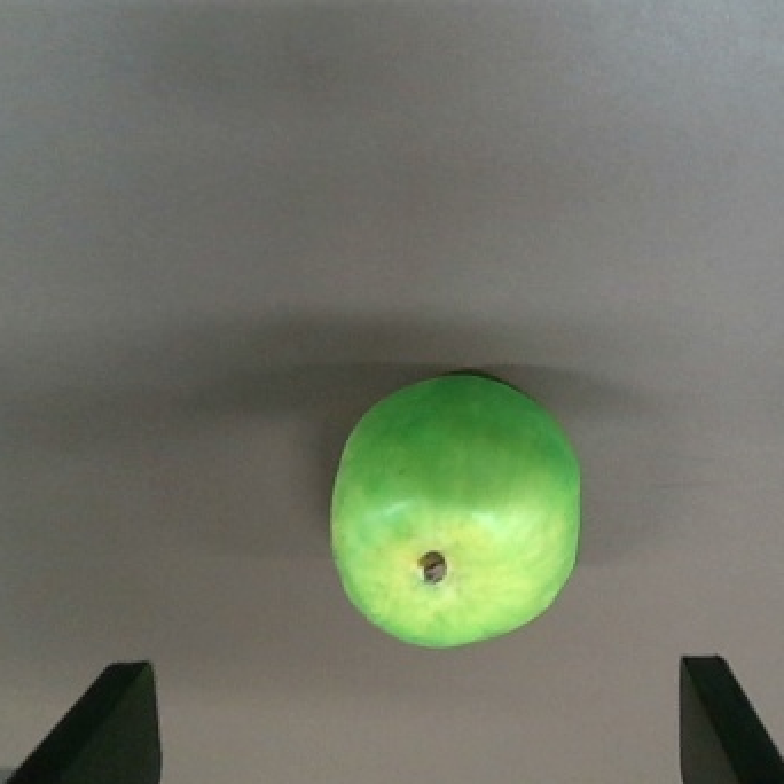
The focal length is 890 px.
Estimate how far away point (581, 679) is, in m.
0.346
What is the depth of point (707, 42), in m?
0.257
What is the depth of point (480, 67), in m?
0.262
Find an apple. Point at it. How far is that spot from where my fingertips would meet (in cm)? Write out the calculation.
Where the fingertips would meet: pixel (419, 675), depth ~ 16.4 cm
Apple: pixel (455, 510), depth ~ 24.6 cm
Forward = object depth - fingertip depth = 24.6 - 16.4 = 8.2 cm
Right of the fingertips ~ 0.5 cm
Down from the fingertips ~ -1.6 cm
Straight-line distance = sqrt(forward**2 + right**2 + down**2) = sqrt(8.2**2 + 0.5**2 + (-1.6)**2) = 8.4 cm
